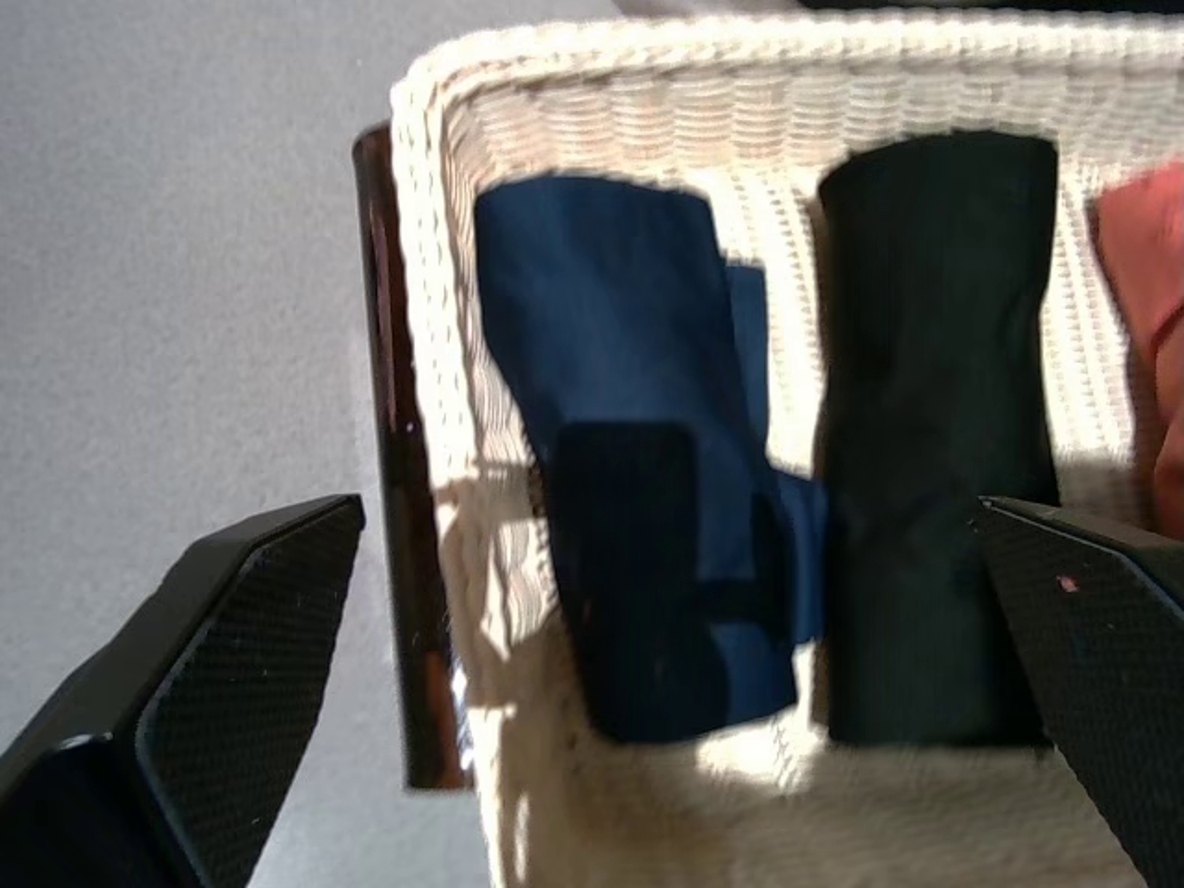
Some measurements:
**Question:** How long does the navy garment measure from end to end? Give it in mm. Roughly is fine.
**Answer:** 202 millimeters.

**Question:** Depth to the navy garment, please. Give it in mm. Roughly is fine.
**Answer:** 253 millimeters.

